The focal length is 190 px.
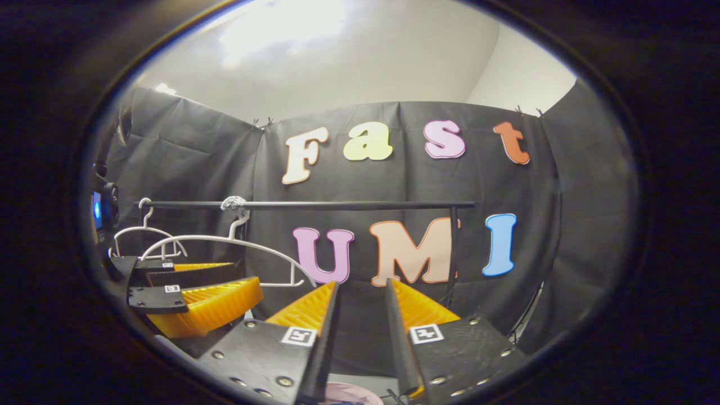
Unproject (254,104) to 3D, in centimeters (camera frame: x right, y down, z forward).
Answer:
(-86.5, -93.8, 103.9)

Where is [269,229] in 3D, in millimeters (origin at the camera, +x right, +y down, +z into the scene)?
(-467, 133, 821)

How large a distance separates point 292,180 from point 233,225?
2.002 feet

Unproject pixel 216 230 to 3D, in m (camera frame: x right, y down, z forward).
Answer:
(-0.699, 0.130, 0.651)

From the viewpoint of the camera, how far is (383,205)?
0.343 meters

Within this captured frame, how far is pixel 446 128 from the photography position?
0.726 meters

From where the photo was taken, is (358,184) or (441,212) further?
(358,184)

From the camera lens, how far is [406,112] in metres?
0.804

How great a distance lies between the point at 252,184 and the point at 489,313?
4.801 feet

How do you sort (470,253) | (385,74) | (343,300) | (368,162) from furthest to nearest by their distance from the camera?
1. (385,74)
2. (368,162)
3. (343,300)
4. (470,253)

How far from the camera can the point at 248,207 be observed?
0.294m

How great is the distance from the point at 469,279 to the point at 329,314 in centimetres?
70.9

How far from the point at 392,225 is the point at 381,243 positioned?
8.7 cm

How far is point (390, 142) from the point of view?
30.46 inches

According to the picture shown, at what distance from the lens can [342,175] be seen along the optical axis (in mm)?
792

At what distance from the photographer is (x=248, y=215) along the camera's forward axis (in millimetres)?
301

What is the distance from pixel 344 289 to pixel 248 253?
1.864 feet

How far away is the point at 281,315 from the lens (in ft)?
0.274

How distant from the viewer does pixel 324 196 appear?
2.594 ft

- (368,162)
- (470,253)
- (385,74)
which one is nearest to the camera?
(470,253)

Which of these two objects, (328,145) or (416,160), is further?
(328,145)

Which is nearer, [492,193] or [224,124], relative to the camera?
[492,193]

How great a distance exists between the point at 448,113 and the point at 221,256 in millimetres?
1406
